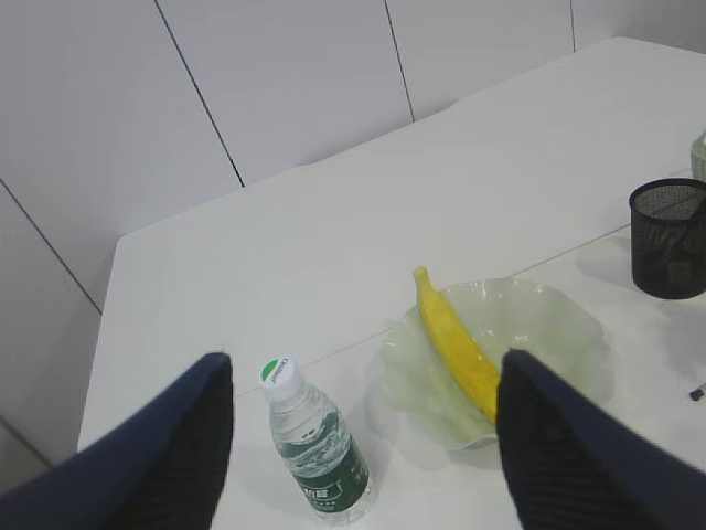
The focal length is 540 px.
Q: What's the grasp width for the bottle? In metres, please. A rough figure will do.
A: 0.06m.
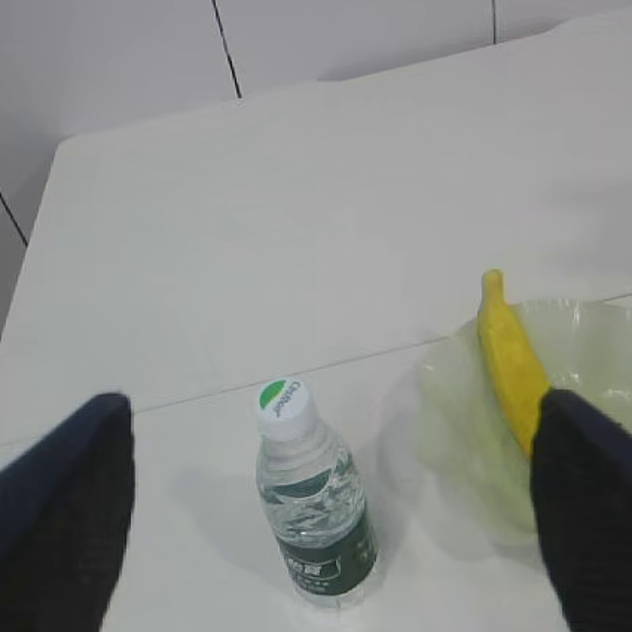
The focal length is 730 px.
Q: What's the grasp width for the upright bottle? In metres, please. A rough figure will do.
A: 0.06m.
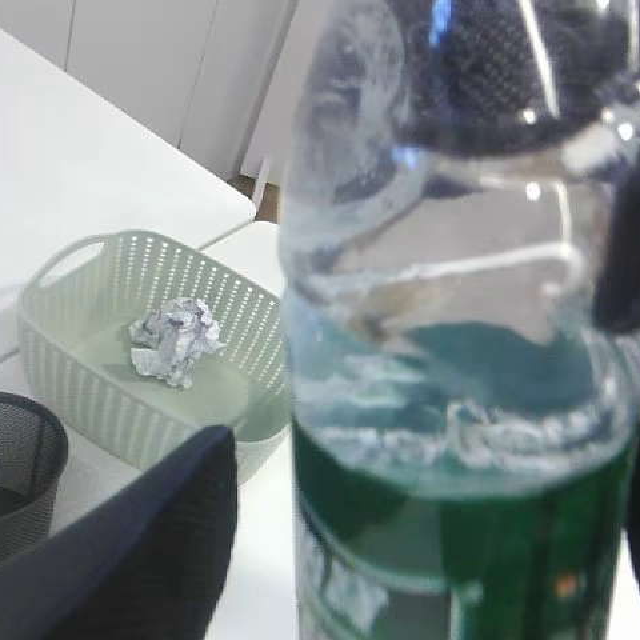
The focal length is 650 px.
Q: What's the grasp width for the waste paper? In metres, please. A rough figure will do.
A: 0.08m.
